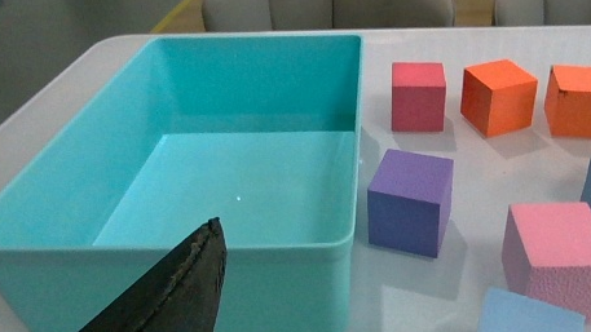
Prompt: How long is a straight line from the fingertips to the block seen at [409, 189] in cm?
Response: Approx. 30.4 cm.

